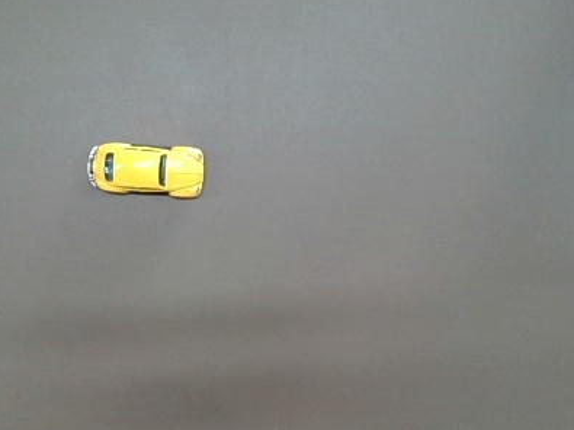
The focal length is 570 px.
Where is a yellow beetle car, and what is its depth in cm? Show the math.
Pixel: (147, 172)
Edges: (89, 167), (204, 173)
Apparent size = sqrt((204 - 89)**2 + (173 - 167)**2) = 115 px
Actual size ~ 10.9 cm
Depth = focal length * actual size / apparent size = 570 * 10.9 / 115 = 54.0 cm
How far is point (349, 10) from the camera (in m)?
0.524
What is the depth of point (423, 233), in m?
0.562
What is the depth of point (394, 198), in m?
0.556
